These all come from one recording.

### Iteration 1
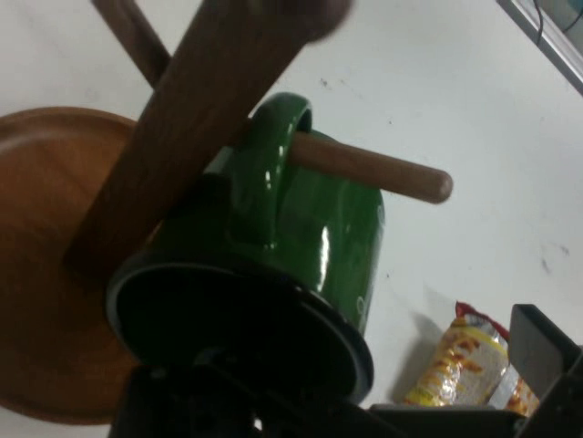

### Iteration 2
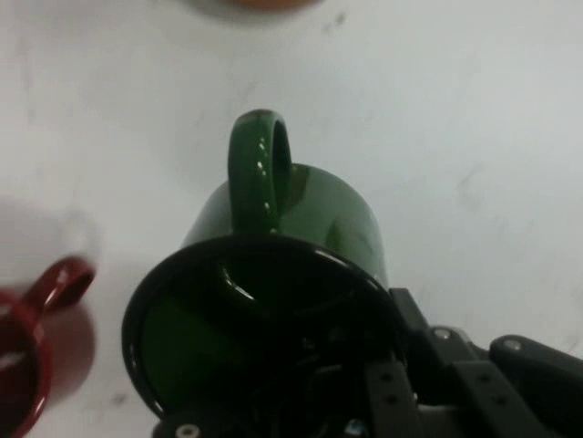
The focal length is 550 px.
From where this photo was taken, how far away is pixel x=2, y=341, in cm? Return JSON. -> {"value_cm": 36.4}
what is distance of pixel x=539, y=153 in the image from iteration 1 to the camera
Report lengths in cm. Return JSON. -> {"value_cm": 52.9}
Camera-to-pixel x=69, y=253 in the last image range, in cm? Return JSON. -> {"value_cm": 39.1}
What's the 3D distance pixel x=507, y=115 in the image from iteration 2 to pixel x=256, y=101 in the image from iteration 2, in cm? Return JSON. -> {"value_cm": 17.9}
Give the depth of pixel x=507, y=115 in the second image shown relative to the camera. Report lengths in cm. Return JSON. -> {"value_cm": 39.3}
